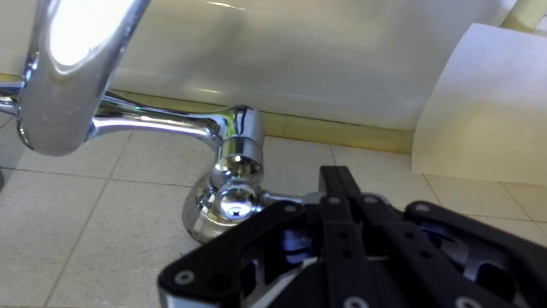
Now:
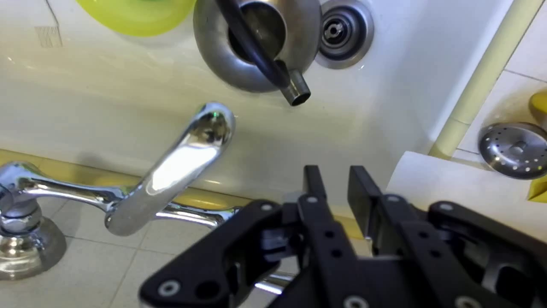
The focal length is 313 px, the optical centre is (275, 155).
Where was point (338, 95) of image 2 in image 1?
out of view
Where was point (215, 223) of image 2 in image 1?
[207, 132]
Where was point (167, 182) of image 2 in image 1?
[82, 25]
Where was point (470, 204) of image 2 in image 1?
[545, 98]
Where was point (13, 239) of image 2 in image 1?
out of view
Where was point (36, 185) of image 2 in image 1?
out of view
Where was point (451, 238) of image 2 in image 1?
on the gripper
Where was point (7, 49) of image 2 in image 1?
out of view
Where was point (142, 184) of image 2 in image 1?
[35, 39]
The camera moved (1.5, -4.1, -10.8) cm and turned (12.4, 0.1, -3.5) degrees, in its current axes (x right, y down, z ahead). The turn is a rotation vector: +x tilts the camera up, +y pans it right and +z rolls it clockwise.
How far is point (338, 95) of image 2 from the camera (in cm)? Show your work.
Match in image 1: out of view, so can't triangulate
Depth ≈ 57.0 cm
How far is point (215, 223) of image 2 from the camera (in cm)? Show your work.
Match in image 1: (207, 132)
Lens distortion: small
Without the rotation = (207, 132) rotated by (-12.4, -0.1, 3.5) degrees = (205, 196)
Parallax in y = 196 - 223 = -27 px
Pixels from centre = 196 - 155 = 41 px
Depth = (focal length · move down - pixels from centre · move ahead) / parallax = (313 · (-4.1) - 41 · (-10.8)) / (-27) = (-1283.3 - (-442.8)) / (-27) = -840.5 / (-27) = 31.1 cm
